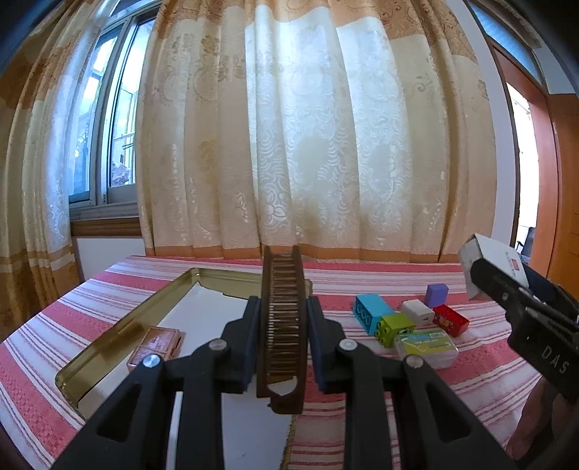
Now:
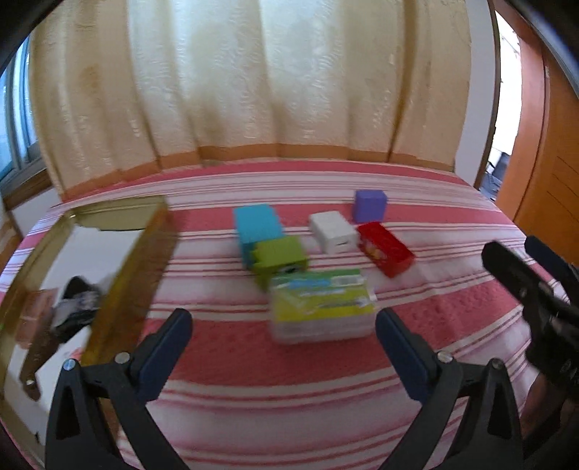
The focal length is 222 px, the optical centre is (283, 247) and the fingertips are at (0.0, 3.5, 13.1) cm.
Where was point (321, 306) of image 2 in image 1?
[428, 347]
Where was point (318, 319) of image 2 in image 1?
[429, 354]
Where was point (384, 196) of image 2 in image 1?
[446, 287]
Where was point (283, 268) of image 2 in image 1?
[401, 330]
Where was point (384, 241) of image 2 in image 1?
[450, 315]
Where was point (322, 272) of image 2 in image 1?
[423, 332]
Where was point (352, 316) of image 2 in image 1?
[445, 351]
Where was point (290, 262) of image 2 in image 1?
[405, 327]
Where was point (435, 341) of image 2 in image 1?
[487, 367]
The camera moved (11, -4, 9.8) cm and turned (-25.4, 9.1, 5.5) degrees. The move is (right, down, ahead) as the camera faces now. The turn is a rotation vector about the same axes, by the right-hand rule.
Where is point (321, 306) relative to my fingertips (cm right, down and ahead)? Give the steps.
Same point in image 1: (428, 347)
Lens distortion: too large to triangulate
Depth ≈ 14.6 cm
Right of the camera ≈ 2.6 cm
Down from the camera ≈ 4.0 cm
From the fingertips = (right, down, depth) - fingertips = (2.6, 4.0, 14.6) - (0.0, 3.5, 13.1) = (2.6, 0.5, 1.5) cm
If I closed now, would that point be between the fingertips? maybe
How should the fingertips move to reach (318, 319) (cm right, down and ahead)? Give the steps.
Same point in image 1: (429, 354)
Lens distortion: too large to triangulate
Depth ≈ 13.8 cm
Right of the camera ≈ 2.3 cm
Down from the camera ≈ 4.7 cm
From the fingertips = (right, down, depth) - fingertips = (2.3, 4.7, 13.8) - (0.0, 3.5, 13.1) = (2.3, 1.2, 0.7) cm
If I closed now, would that point be between the fingertips? maybe
